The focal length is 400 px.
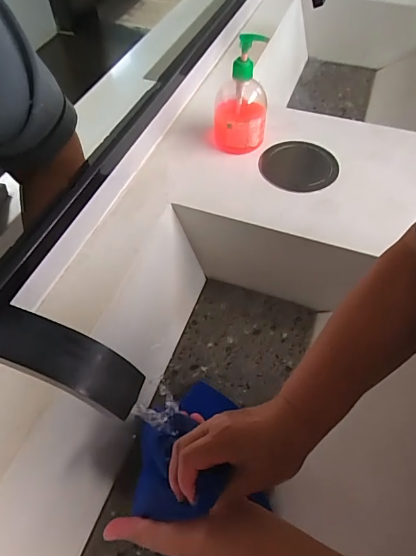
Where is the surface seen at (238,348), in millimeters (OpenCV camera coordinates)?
(49, 111, 632)

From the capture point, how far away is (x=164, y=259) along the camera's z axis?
24.09 inches

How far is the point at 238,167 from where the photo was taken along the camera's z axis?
0.65m

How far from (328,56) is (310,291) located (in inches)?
33.30

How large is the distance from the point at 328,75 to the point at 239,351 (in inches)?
36.04

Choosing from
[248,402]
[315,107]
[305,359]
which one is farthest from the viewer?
[315,107]

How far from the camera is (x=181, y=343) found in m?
0.65

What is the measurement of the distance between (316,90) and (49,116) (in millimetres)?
891

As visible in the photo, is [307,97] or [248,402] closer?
[248,402]

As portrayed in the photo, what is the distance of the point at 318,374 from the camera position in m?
0.34

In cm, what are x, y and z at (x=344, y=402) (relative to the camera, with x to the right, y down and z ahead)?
(11.7, 10.6, 34.1)

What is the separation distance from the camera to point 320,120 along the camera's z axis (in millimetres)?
701

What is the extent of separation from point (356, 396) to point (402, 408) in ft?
0.71

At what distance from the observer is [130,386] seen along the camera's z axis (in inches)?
12.36

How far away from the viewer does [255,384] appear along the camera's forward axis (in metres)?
0.60

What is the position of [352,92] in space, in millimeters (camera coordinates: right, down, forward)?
(389, -497, 1052)

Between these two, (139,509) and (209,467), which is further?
(139,509)

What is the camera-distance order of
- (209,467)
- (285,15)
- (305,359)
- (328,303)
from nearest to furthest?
(209,467) → (305,359) → (328,303) → (285,15)

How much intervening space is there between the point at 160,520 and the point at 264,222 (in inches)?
15.03

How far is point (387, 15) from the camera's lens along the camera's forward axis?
1.09m

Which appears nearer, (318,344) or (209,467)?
(209,467)

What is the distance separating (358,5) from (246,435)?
3.892 feet

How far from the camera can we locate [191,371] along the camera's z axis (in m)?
0.61
